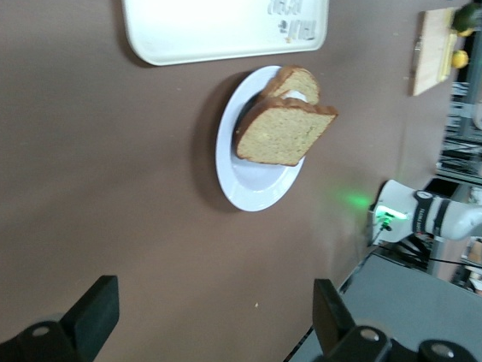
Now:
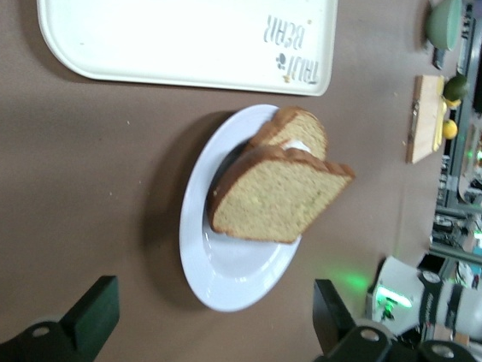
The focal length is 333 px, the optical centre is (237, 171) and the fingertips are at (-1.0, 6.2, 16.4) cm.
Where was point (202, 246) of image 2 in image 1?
[231, 168]
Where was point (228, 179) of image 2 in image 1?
[246, 122]
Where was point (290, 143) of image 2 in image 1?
[289, 93]
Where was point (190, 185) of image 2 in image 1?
[221, 127]
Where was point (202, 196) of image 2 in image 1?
[229, 134]
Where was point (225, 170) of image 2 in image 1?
[243, 116]
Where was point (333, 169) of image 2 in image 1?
[321, 110]
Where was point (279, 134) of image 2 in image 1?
[281, 87]
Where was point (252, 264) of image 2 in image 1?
[266, 180]
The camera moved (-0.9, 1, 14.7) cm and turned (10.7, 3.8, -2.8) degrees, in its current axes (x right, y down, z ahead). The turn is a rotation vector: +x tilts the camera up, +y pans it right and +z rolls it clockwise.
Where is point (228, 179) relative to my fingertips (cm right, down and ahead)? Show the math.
Match in image 1: (246, 122)
Lens distortion: small
Without the rotation = (246, 122) rotated by (-10.7, -3.8, 2.8) degrees = (225, 184)
Shift in y = 184 − 179 = 5 px, too small to triangulate
Depth by eye ≈ 29.4 cm
Right of the camera = (x − centre x) × depth / focal length = (228 − 237) × 29.4 / 333 = -0.8 cm
Down from the camera = (y − centre y) × depth / focal length = (179 − 171) × 29.4 / 333 = 0.7 cm
From the fingertips = (right, down, depth) − fingertips = (-0.8, 0.7, 29.4) − (-1.0, 6.2, 16.4) = (0.2, -5.5, 13.0) cm
Between the fingers? no
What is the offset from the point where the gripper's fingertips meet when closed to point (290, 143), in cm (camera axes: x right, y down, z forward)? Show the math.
Match in image 1: (289, 93)
Lens distortion: small
Without the rotation = (289, 93) rotated by (-10.7, -3.8, 2.8) degrees = (268, 159)
Shift in x = 268 − 290 = -22 px
Pixels from centre = 268 − 237 = 31 px
Depth = (focal length × move right − pixels from centre × move ahead) / shift = (333 × (-0.9) − 31 × 14.7) / (-22) = (-299.7 − 455.7) / (-22) = -755.4 / (-22) = 34.3 cm
Right of the camera = (x − centre x) × depth / focal length = (290 − 237) × 34.3 / 333 = 5.5 cm
Down from the camera = (y − centre y) × depth / focal length = (143 − 171) × 34.3 / 333 = -2.9 cm
From the fingertips = (right, down, depth) − fingertips = (5.5, -2.9, 34.3) − (-1.0, 6.2, 16.4) = (6.5, -9.1, 17.9) cm
Between the fingers? no
